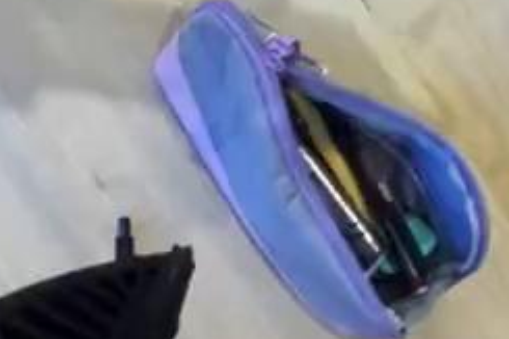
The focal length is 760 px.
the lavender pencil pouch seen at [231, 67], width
Looks like 4.1 inches.
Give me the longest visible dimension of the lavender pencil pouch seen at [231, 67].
It's 8.4 inches long.
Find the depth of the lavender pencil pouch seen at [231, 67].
Around 15.8 inches.
